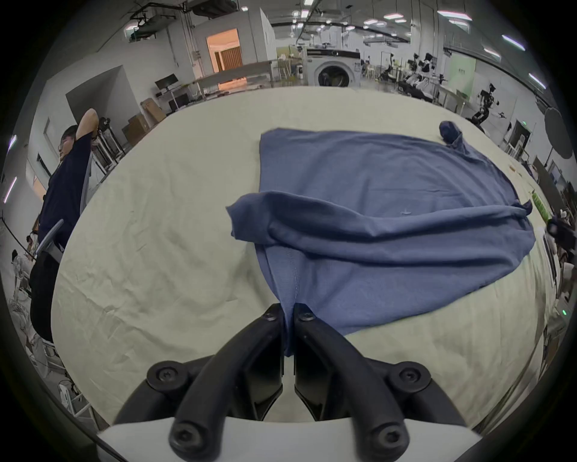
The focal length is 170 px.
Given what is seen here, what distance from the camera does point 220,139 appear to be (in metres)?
0.325

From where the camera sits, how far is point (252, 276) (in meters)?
0.165

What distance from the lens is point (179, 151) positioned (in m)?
0.325

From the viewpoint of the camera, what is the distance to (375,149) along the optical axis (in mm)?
267

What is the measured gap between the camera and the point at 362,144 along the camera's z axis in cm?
27.3

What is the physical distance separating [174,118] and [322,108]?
0.692 m

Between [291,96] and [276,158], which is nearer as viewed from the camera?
[276,158]

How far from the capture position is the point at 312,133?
0.963ft

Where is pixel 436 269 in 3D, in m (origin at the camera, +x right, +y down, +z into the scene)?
(0.194, 0.050, 0.165)

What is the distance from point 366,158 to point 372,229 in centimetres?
14.7

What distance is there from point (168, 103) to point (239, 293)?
6332 mm

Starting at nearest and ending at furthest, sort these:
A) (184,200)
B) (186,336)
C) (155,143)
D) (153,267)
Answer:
(186,336)
(153,267)
(184,200)
(155,143)

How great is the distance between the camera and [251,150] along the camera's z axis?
282mm

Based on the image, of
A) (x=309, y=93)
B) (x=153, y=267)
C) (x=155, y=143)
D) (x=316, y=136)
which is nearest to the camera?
(x=153, y=267)

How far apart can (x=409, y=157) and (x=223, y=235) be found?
349mm

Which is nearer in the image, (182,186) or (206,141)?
(182,186)

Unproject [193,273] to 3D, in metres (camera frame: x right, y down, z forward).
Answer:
(-0.102, 0.045, 0.161)

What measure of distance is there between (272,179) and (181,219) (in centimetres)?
14.0

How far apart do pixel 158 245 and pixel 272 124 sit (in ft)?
1.119

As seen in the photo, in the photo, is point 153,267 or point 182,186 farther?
point 182,186

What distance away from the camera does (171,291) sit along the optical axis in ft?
0.488

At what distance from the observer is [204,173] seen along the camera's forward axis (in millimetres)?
255

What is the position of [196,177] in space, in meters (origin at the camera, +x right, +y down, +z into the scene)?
(-0.156, -0.090, 0.250)
